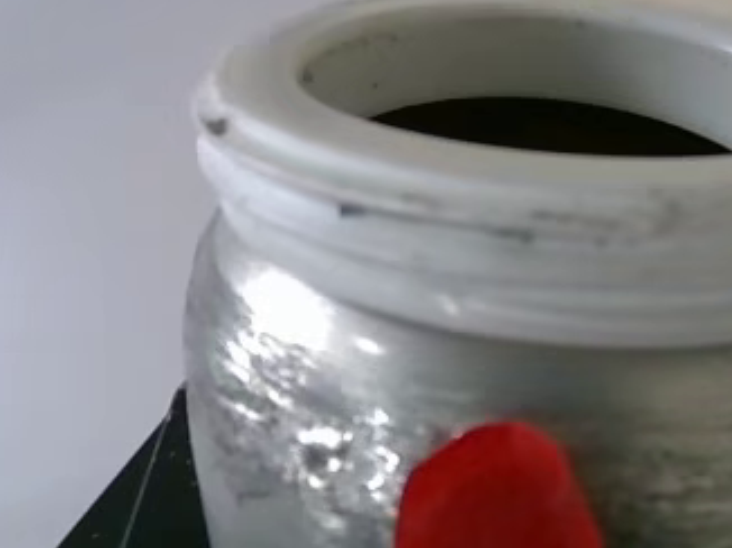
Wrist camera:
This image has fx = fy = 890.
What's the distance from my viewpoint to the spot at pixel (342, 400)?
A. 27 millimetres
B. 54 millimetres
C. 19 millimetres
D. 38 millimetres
B.
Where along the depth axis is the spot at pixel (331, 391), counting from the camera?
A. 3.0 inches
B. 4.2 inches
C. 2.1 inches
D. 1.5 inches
C.
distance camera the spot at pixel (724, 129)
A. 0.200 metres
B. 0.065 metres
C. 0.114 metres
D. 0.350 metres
B.
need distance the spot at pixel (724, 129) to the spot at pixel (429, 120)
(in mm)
22 millimetres
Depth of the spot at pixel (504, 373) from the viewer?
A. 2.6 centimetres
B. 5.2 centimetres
B.
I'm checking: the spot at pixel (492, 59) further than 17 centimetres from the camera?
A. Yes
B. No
B.
